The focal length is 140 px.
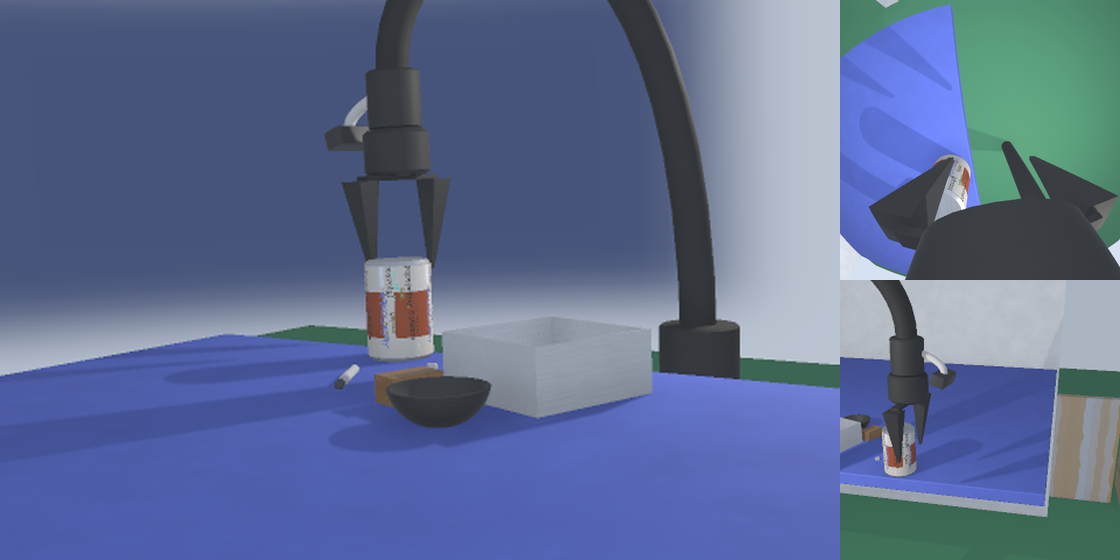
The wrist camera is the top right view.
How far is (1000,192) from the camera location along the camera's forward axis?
4.030 ft

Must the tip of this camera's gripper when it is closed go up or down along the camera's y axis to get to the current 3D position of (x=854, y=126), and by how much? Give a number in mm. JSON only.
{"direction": "up", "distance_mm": 57}

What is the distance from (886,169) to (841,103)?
230 millimetres

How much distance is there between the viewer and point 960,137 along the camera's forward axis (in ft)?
0.817

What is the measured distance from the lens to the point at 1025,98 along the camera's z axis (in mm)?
987

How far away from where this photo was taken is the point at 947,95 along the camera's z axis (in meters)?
0.228

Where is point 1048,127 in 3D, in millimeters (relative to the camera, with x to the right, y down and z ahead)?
(568, -101, 1049)

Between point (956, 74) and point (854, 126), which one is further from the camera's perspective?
point (854, 126)

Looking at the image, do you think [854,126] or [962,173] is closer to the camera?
[962,173]

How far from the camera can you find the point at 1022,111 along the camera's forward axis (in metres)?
1.018

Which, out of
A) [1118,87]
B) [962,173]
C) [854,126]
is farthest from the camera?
[1118,87]

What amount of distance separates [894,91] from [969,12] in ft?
3.611

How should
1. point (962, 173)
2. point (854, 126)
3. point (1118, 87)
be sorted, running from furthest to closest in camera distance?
point (1118, 87)
point (854, 126)
point (962, 173)

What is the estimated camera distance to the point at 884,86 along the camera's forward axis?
221 mm

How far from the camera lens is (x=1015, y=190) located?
1224 millimetres

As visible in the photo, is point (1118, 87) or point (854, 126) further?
point (1118, 87)

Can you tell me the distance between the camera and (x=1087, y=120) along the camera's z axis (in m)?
1.017

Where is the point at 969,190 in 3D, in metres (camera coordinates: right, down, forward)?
(-0.023, 0.109, 0.282)

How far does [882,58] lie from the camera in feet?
0.664

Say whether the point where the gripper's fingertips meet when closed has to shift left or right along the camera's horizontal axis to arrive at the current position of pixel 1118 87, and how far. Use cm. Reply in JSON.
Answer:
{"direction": "right", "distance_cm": 152.0}

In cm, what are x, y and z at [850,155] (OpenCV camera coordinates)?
(-36.9, 4.4, 26.8)

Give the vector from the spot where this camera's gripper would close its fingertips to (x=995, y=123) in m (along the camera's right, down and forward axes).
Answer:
(0.106, -0.149, 0.883)

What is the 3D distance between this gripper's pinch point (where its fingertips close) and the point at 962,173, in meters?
0.070

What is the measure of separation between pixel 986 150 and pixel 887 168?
881 mm

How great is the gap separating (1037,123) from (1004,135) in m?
0.288

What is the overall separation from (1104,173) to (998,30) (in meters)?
1.929

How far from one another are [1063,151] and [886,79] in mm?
1329
